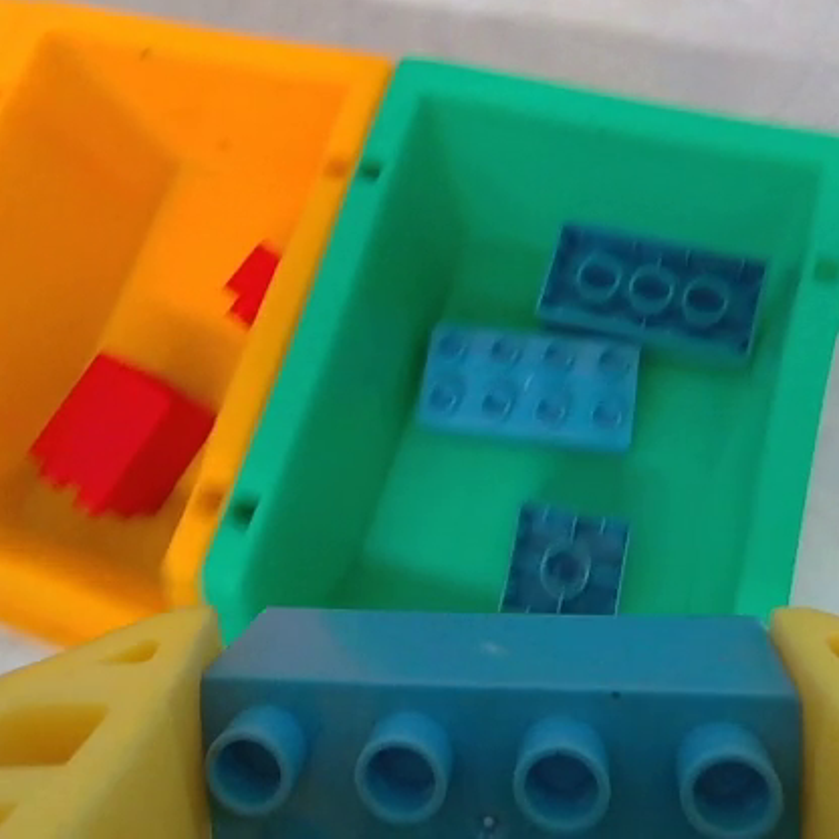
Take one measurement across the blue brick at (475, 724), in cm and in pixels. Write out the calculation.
Actual size ≈ 5.2 cm
Opposite edges: (204, 724), (801, 724)
Size in pixels = 801 - 204 = 597 px
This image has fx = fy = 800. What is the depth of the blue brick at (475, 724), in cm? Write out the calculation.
Distance = focal length · actual size / size in pixels = 800 · 5.2 / 597 = 7.0 cm
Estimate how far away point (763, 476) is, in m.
0.165
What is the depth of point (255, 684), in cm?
7.3
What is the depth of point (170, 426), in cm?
24.7
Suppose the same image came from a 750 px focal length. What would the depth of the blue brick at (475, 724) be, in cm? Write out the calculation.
Distance = focal length · actual size / size in pixels = 750 · 5.2 / 597 = 6.5 cm
